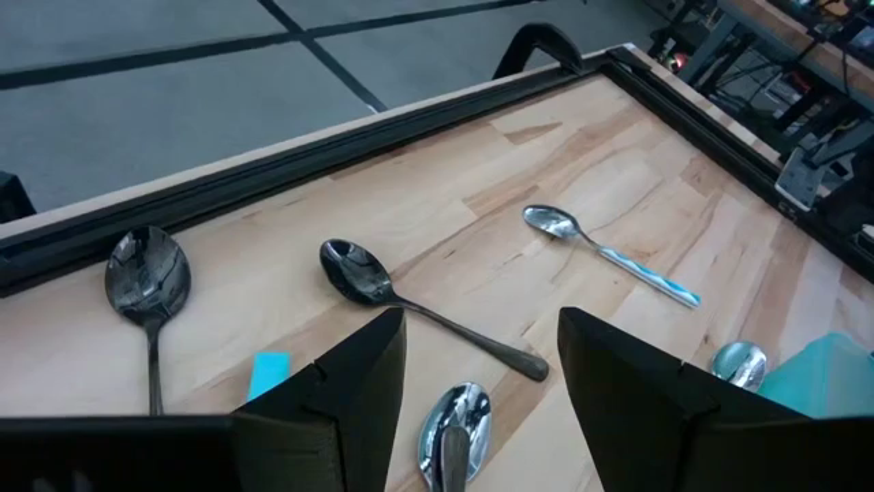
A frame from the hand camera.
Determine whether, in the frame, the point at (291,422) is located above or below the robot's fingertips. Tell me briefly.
The point at (291,422) appears below the robot's fingertips in the frame.
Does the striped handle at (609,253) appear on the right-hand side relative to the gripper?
Yes
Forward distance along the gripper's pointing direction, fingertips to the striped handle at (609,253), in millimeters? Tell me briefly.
277 mm in the pointing direction.
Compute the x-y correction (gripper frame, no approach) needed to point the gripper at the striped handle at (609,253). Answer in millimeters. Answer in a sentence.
It's 140 mm to the right and 83 mm down.
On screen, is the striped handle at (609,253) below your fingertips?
No.
